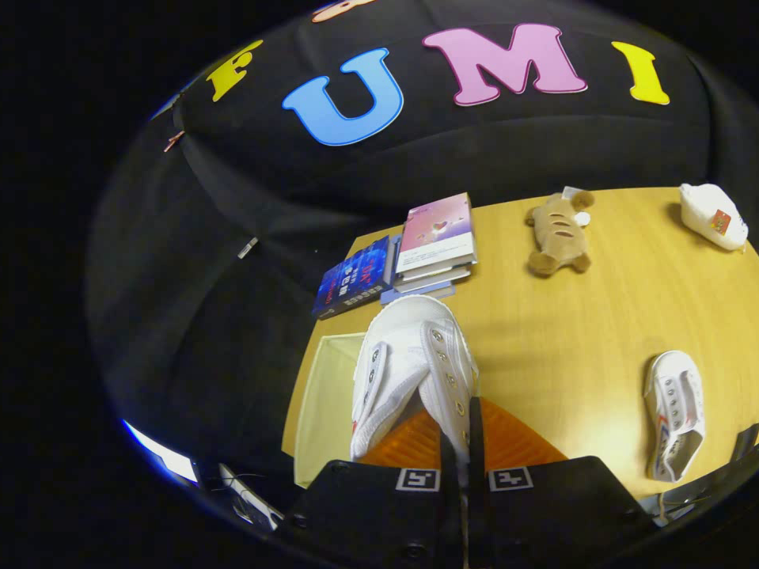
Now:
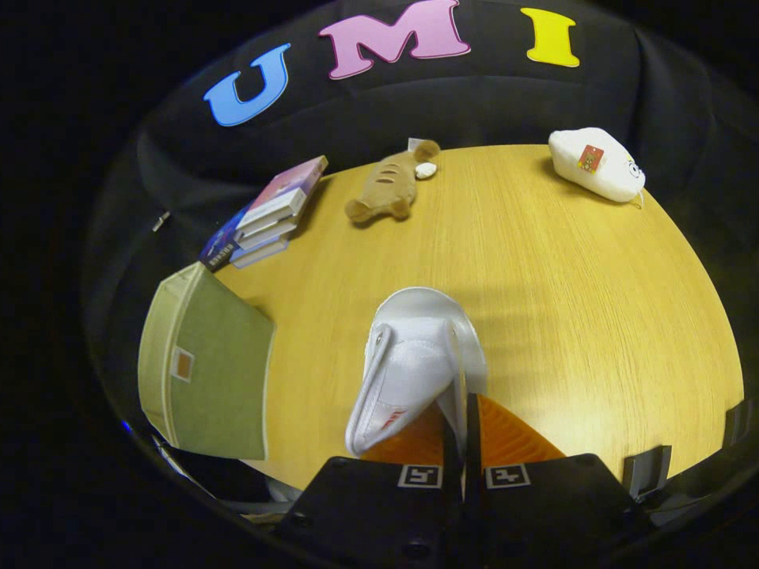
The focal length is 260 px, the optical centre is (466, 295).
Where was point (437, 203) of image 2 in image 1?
[604, 255]
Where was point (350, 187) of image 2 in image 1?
[498, 228]
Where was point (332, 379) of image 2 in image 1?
[563, 419]
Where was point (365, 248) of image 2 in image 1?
[555, 299]
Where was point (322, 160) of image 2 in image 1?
[466, 198]
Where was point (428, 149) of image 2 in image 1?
[585, 200]
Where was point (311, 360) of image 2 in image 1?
[536, 405]
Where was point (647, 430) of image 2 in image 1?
[749, 417]
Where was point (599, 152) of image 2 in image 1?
[727, 217]
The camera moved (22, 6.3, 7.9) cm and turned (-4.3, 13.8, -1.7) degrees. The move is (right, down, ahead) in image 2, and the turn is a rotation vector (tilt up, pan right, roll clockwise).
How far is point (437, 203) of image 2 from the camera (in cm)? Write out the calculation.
Same point in image 1: (604, 255)
Lens distortion: too large to triangulate
Depth by eye ≈ 44.0 cm
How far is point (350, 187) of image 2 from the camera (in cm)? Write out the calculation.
Same point in image 1: (498, 228)
Lens distortion: too large to triangulate
Depth by eye ≈ 53.0 cm
